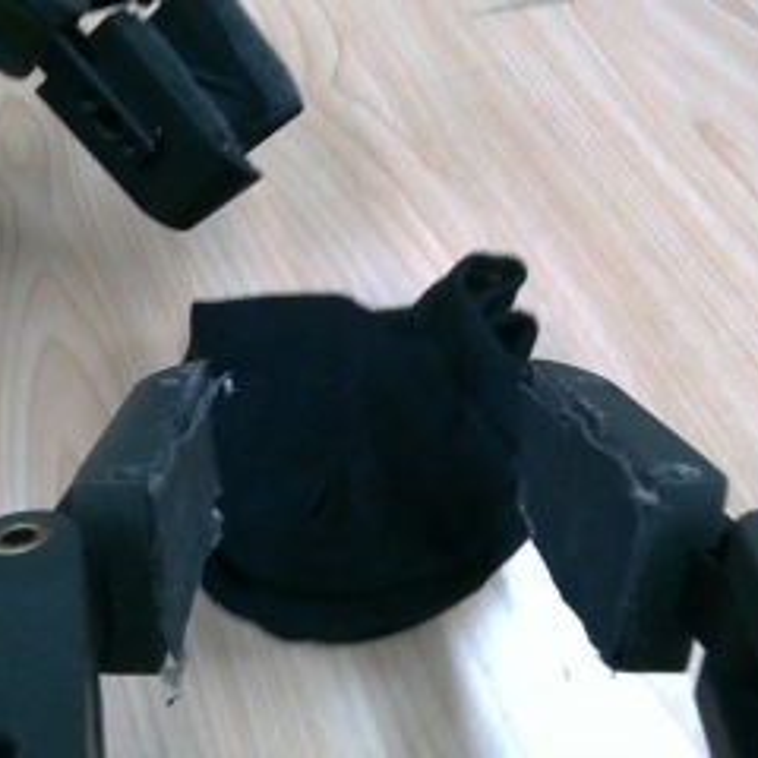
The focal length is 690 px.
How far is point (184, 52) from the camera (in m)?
0.166
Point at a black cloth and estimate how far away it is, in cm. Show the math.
Location: (364, 434)
Edge pixels: (361, 309), (383, 633)
Apparent size = sqrt((383 - 361)^2 + (633 - 309)^2) = 325 px
True size: about 8.0 cm
Depth = focal length * true size / apparent size = 690 * 8.0 / 325 = 17.0 cm
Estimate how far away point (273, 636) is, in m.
0.151
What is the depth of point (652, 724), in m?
0.137
